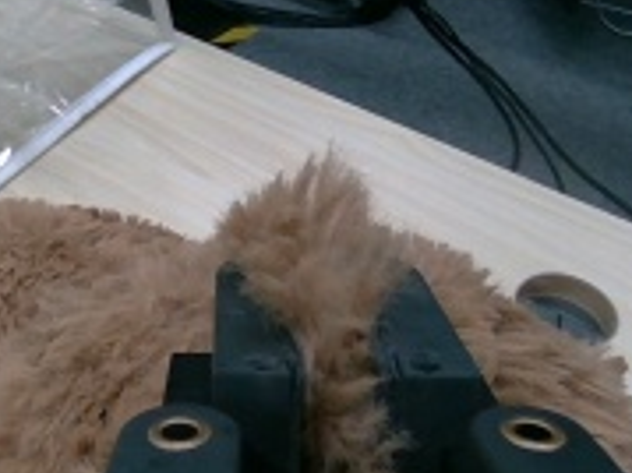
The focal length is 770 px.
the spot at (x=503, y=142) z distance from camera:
62.0in.
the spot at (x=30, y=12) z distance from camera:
21.1in.
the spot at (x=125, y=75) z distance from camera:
20.1in.
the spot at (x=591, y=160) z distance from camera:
61.2in.
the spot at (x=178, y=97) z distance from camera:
19.8in.
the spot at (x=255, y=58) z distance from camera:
68.5in.
